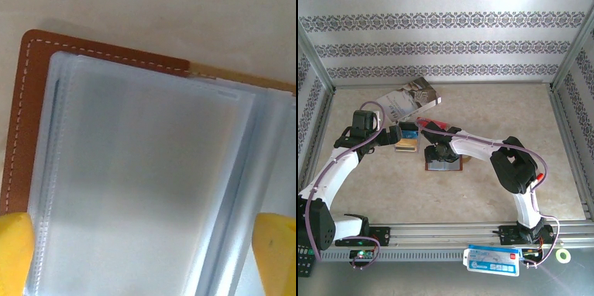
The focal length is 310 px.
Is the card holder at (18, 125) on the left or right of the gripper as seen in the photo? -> left
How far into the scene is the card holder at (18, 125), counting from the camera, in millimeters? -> 109 millimeters
